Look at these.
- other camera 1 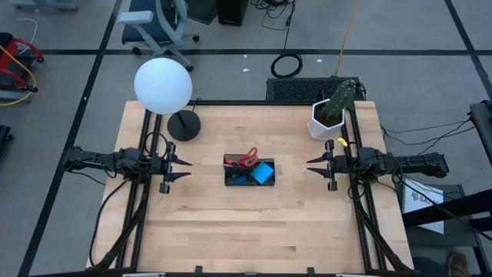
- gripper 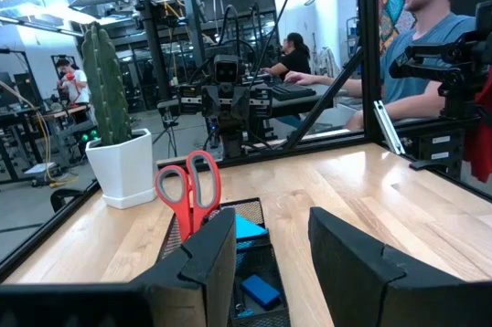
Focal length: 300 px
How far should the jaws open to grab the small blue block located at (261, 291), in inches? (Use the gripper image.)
Measured across, the small blue block located at (261, 291) comes to 1.0 in.
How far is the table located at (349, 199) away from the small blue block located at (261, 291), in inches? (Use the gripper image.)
The Euclidean distance from the table located at (349, 199) to the small blue block located at (261, 291) measures 10.5 in.
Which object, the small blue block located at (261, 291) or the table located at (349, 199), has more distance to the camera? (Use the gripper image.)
Seen from the camera, of the small blue block located at (261, 291) and the table located at (349, 199) the further one is the table.
